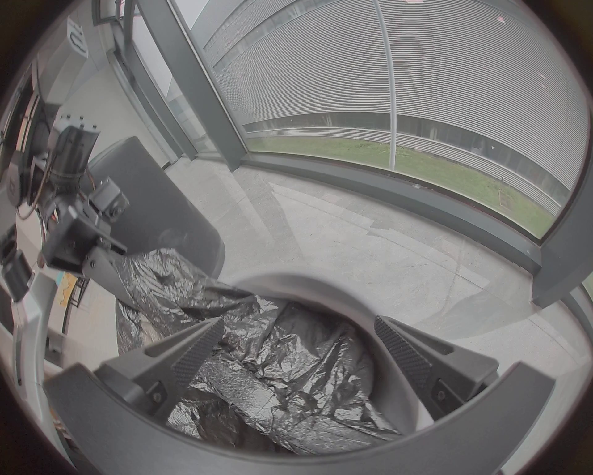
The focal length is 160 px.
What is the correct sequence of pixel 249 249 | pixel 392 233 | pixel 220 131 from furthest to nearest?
pixel 220 131
pixel 249 249
pixel 392 233

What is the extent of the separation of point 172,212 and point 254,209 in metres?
0.320

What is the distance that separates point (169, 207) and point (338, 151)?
0.559 meters

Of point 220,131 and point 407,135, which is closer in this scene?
point 407,135

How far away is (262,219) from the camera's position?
558 mm

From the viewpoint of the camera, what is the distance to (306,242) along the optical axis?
44.4 cm

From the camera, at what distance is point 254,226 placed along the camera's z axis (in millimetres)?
550

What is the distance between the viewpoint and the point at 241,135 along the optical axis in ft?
2.692

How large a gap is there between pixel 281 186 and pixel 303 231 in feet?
0.885

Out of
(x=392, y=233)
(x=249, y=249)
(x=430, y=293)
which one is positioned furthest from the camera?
(x=249, y=249)

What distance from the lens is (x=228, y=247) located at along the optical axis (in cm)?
52.9

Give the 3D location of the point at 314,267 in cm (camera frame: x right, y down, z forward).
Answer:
(4.5, 7.3, 39.5)

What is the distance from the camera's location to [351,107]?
14.43 inches

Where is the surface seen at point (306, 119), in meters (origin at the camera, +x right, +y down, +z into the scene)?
(0.036, -0.436, 0.505)

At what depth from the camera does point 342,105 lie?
0.380 meters

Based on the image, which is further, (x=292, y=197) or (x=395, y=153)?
(x=292, y=197)

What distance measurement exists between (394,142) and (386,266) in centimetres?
34.2

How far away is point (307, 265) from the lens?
15.88 inches

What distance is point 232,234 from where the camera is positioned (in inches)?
22.15

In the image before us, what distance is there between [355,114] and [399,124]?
0.132 m

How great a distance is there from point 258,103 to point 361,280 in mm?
794

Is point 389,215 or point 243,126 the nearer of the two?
point 389,215

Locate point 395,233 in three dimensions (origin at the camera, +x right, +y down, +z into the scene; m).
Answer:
(0.258, -0.013, 0.375)
